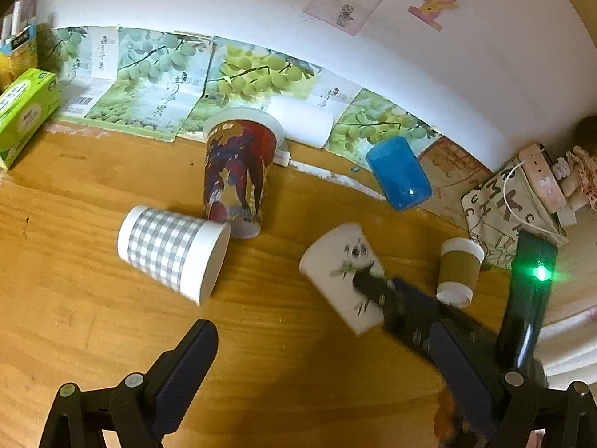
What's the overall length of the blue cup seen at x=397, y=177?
0.108 m

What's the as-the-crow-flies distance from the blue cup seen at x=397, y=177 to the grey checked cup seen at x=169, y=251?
0.318 m

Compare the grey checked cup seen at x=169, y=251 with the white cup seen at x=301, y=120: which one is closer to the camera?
the grey checked cup

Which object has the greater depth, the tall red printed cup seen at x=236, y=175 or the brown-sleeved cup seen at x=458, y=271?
the brown-sleeved cup

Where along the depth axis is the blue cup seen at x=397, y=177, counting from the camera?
0.381 m

